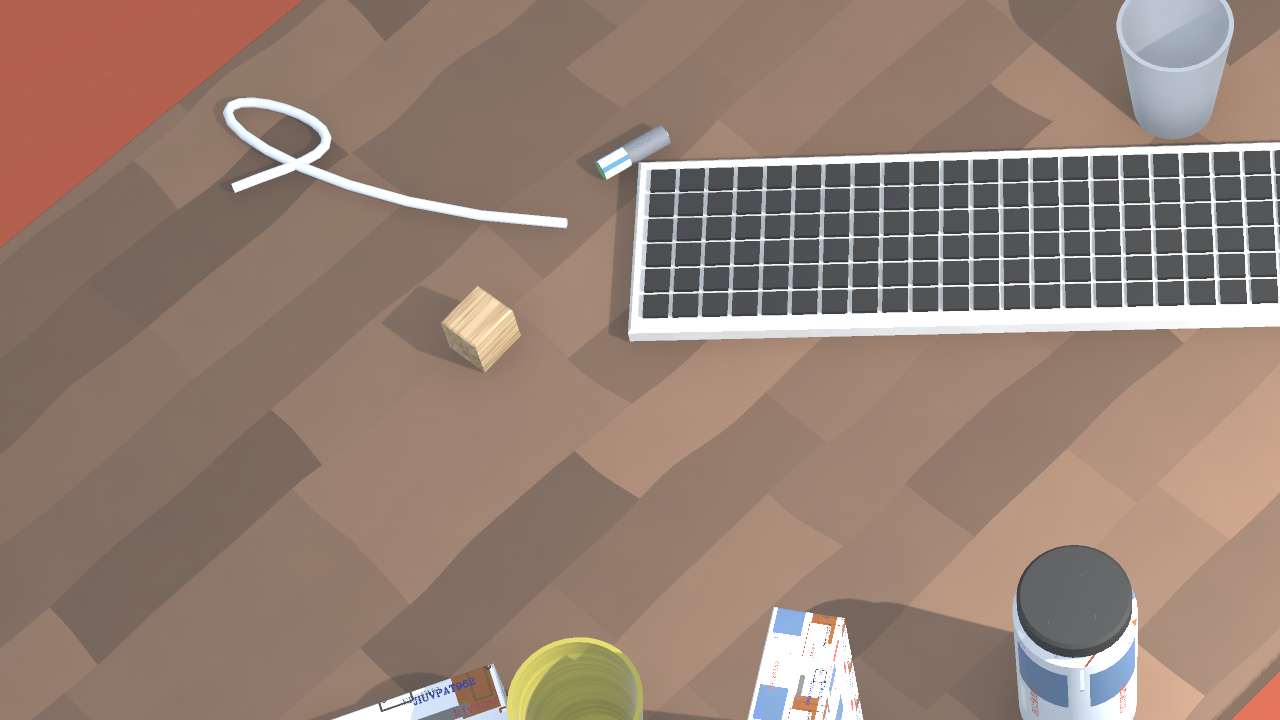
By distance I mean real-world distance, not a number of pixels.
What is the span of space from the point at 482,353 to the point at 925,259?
0.287m

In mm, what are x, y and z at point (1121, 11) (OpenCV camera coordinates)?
(302, -219, 1908)

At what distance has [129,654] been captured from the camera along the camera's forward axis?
1.880 m

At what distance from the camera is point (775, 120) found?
201.2 cm

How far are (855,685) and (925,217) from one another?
0.359 m

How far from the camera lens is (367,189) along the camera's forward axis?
202.1 cm

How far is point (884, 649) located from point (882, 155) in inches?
13.53

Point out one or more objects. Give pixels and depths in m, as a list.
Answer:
- cup (1174, 46): 1.960 m

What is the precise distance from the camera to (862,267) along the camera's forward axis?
1926 mm

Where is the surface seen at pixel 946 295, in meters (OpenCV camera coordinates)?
(0.192, -0.040, 1.908)

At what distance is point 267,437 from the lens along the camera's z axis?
1.944 meters

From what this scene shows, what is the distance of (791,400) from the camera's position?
1.905 m

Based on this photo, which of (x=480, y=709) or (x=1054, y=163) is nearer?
(x=480, y=709)

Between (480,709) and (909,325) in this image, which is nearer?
(480,709)

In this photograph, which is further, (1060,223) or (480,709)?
(1060,223)

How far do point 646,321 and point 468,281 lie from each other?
0.129 m

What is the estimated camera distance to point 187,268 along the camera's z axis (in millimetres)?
2018

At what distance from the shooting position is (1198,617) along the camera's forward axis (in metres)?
1.795
